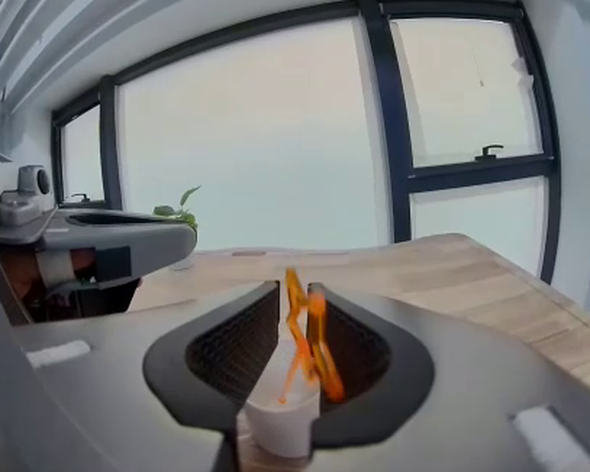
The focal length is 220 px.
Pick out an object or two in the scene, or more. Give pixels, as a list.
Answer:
- cup (281, 414)
- orange stick (306, 348)

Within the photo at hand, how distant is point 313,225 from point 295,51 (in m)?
0.82

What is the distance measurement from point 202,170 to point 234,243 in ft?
1.36

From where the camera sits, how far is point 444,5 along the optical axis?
51.2 centimetres

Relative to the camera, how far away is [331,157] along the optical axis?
0.89m

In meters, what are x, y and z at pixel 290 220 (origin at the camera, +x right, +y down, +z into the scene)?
(-0.020, -0.069, 1.017)

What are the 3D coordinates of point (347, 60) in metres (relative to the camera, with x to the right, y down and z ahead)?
(0.231, -0.756, 0.739)

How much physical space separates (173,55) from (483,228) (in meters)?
1.82

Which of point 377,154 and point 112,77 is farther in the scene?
point 112,77

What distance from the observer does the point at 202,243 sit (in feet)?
3.83

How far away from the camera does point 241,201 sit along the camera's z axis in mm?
1044

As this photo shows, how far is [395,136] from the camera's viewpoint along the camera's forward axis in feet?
2.47

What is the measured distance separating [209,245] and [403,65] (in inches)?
50.66

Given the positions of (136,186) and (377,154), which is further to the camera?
(136,186)

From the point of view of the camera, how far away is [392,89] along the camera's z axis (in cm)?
69.5

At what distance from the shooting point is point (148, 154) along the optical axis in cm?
109.8

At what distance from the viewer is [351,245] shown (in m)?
0.99
